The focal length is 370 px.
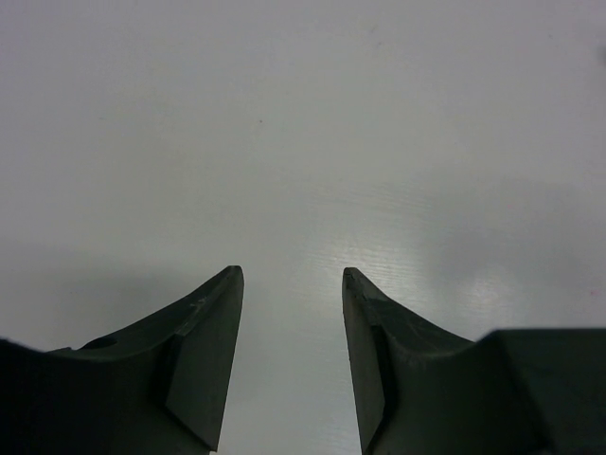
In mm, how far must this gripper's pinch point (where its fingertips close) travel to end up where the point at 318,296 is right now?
160

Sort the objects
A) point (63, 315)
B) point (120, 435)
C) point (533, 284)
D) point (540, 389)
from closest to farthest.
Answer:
1. point (540, 389)
2. point (120, 435)
3. point (63, 315)
4. point (533, 284)

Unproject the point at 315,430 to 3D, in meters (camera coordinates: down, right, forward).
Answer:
(0.156, 0.008, 0.290)

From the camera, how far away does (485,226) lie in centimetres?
32.8

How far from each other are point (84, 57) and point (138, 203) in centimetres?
13.8

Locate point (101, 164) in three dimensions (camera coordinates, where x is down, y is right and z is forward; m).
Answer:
(-0.056, -0.168, 0.303)

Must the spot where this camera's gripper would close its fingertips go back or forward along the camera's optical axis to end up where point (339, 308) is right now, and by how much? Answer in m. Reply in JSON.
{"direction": "forward", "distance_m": 0.156}

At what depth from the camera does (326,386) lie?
295 mm

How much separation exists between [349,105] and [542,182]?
0.192m

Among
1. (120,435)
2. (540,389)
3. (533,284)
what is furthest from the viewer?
(533,284)

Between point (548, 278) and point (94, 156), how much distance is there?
0.406 m

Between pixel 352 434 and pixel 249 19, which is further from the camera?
pixel 249 19

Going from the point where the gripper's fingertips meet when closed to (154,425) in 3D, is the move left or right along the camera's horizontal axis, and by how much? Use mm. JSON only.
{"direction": "left", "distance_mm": 22}

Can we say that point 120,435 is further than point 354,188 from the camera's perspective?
No

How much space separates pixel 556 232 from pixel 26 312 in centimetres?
45.1

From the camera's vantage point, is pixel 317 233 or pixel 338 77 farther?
pixel 338 77

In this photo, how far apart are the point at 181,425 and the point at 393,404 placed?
0.045m

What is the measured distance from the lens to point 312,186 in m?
0.317

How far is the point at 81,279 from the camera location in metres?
0.289

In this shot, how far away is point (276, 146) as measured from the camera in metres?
0.319

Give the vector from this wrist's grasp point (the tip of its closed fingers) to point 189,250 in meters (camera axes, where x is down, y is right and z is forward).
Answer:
(-0.002, -0.088, 0.151)

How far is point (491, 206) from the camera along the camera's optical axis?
33.1cm

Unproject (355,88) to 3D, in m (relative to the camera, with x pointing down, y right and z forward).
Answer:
(-0.130, 0.045, 0.334)

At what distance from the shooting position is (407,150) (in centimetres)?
33.1

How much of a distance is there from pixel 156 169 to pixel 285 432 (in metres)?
0.236

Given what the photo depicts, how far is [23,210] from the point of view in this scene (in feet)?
0.960

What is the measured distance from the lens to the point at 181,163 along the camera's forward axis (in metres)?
0.309
